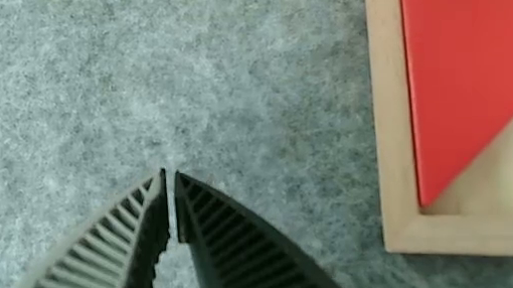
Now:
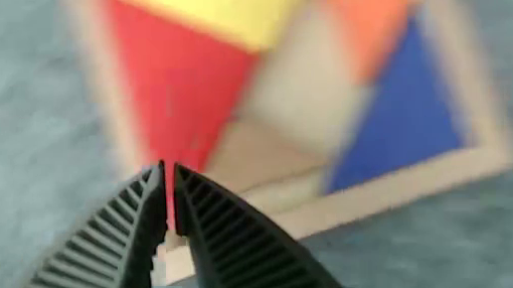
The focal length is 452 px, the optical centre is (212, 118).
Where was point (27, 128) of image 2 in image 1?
[255, 29]
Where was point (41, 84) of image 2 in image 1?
out of view
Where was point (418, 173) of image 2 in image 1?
out of view
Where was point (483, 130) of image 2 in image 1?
out of view
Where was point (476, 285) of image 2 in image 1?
out of view
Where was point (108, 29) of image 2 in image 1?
out of view
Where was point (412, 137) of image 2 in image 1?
out of view
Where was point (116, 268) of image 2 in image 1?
on the gripper
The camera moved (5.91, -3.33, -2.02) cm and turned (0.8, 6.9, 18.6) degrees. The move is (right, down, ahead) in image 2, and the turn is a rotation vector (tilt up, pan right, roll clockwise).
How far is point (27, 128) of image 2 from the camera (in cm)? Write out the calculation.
Match in image 1: (255, 29)
Lens distortion: small
Without the rotation = (255, 29) rotated by (-0.8, -6.9, -18.6) degrees = (172, 35)
Parallax in x = 172 − 27 = 145 px
Pixels from centre = 172 − 212 = -40 px
Depth = (focal length × move right − pixels from centre × move ahead) / parallax = (452 × 5.91 − (-40) × (-2.02)) / 145 = (2671.32 − 80.8) / 145 = 2590.52 / 145 = 17.9 cm
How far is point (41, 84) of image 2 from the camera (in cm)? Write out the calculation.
Match in image 1: out of view, so can't triangulate
Estimated depth ≈ 18.1 cm
